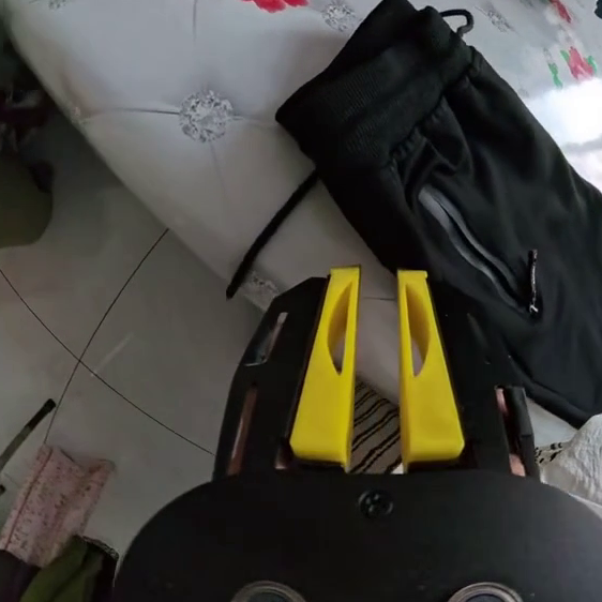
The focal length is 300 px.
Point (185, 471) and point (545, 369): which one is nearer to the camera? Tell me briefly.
Point (545, 369), I think.
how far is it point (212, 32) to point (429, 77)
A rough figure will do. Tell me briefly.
Around 16 centimetres, point to point.
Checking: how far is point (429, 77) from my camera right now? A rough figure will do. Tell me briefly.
I'd estimate 15 centimetres.
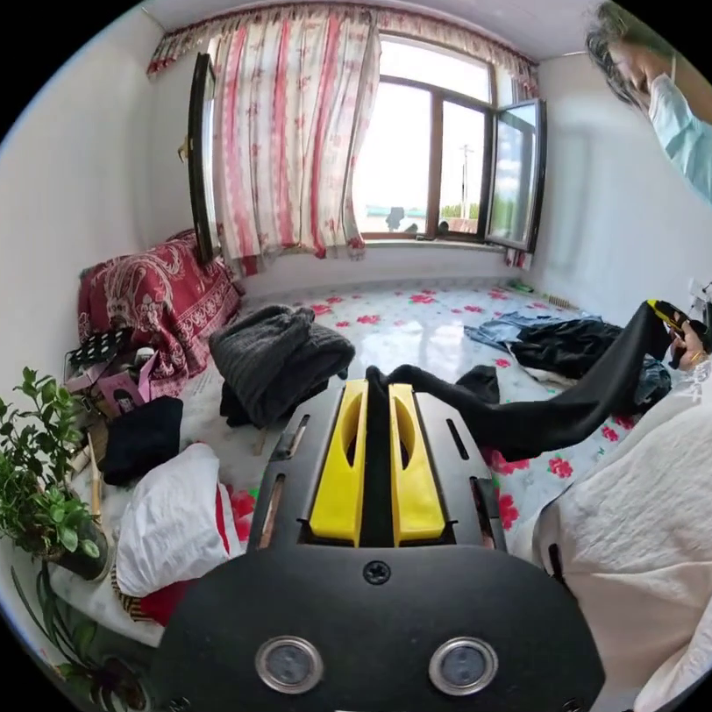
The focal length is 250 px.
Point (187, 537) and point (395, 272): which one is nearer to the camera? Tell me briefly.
Point (187, 537), I think.
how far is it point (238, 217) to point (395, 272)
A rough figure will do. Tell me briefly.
Around 132 centimetres, point to point.
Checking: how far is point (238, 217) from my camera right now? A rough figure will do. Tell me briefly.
I'd estimate 150 centimetres.
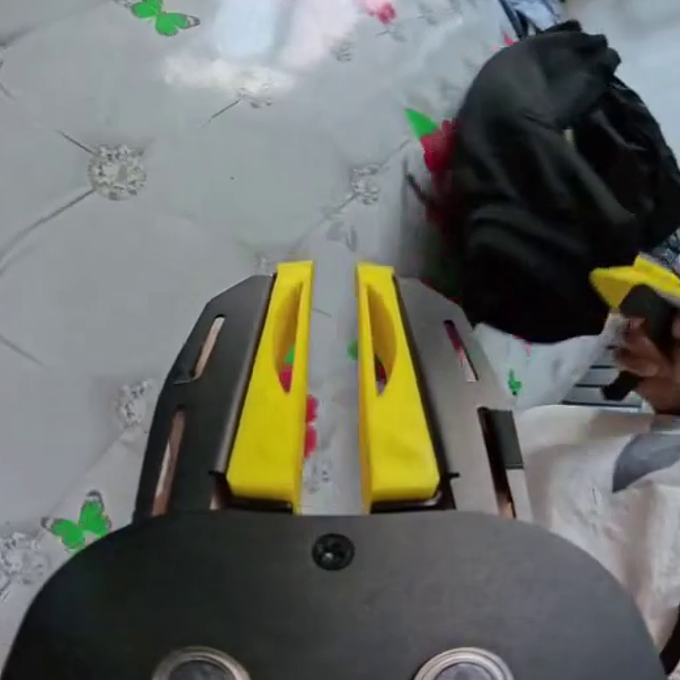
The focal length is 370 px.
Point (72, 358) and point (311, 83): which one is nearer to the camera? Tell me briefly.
Point (72, 358), I think.
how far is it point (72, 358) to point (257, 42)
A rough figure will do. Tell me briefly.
Around 27 centimetres, point to point.
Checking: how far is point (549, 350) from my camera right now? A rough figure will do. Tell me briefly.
I'd estimate 54 centimetres.
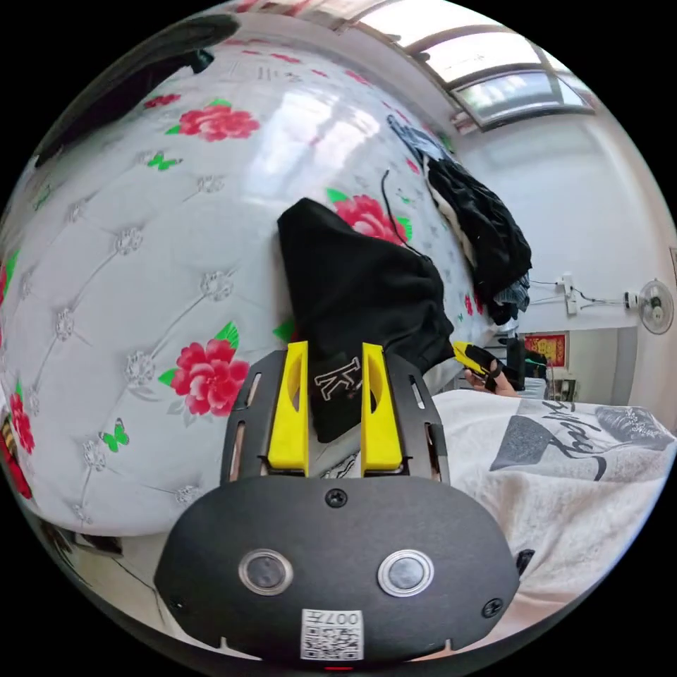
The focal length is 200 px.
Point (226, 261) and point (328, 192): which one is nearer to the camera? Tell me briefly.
Point (226, 261), I think.
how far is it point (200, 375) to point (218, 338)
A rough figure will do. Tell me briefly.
Around 3 centimetres, point to point.
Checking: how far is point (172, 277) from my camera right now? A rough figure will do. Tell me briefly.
I'd estimate 10 centimetres.
